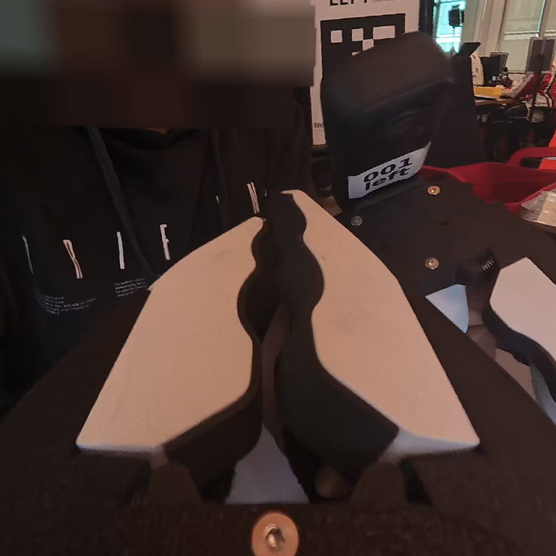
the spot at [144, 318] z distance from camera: 89mm
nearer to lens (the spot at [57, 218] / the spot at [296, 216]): the spot at [296, 216]
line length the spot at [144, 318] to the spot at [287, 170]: 388mm
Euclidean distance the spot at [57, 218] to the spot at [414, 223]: 263mm
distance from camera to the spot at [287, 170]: 452mm
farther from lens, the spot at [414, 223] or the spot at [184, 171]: the spot at [184, 171]
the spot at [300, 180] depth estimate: 467mm
